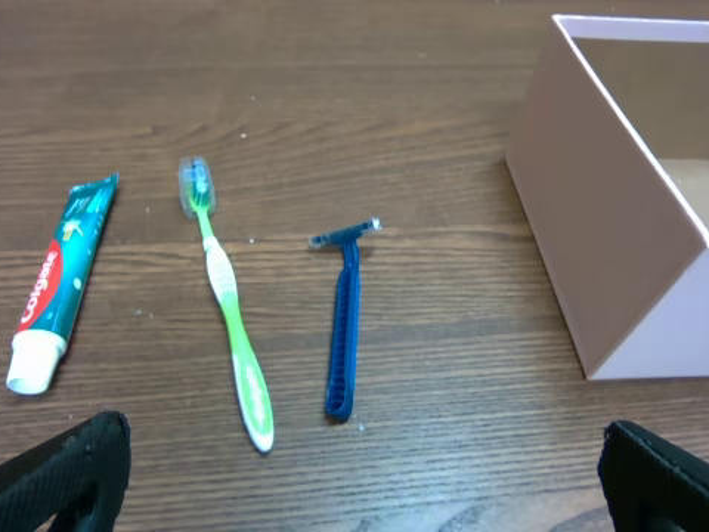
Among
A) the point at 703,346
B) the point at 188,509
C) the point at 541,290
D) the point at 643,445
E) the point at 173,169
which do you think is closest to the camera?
the point at 643,445

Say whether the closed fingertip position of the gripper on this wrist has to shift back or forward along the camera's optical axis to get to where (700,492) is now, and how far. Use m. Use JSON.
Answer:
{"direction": "back", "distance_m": 0.030}

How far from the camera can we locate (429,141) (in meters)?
0.361

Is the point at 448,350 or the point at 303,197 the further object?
the point at 303,197

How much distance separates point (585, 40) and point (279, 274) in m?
0.227

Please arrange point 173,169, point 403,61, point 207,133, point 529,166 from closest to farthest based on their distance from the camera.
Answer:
1. point 529,166
2. point 173,169
3. point 207,133
4. point 403,61

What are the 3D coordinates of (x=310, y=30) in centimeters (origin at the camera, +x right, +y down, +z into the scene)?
(-4.3, -23.3, 47.6)

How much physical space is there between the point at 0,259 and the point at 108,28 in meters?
0.292

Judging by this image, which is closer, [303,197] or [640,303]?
[640,303]

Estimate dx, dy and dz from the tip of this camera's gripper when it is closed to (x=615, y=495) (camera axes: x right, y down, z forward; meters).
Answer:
(0.047, 0.009, -0.007)

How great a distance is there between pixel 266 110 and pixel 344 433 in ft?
0.875

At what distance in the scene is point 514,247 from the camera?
0.293m

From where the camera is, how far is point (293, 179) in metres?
0.327

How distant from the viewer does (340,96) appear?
39.7 centimetres

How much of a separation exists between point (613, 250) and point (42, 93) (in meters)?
0.423

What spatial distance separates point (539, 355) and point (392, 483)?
0.101 m

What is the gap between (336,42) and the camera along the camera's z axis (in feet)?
1.513

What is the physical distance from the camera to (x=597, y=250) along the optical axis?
0.229 m

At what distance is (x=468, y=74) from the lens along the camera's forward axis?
16.98 inches

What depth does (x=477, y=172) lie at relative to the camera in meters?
0.339

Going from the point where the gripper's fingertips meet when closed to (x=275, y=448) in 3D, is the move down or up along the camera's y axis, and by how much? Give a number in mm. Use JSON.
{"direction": "down", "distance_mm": 46}

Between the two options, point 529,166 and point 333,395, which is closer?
point 333,395

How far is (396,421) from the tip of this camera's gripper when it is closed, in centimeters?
13.1

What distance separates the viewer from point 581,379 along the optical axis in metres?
0.236

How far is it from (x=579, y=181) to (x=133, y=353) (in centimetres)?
24.2

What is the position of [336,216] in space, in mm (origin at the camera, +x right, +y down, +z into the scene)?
(-11, -31, 305)

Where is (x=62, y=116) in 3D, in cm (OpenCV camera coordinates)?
(-21.9, -11.3, 36.6)
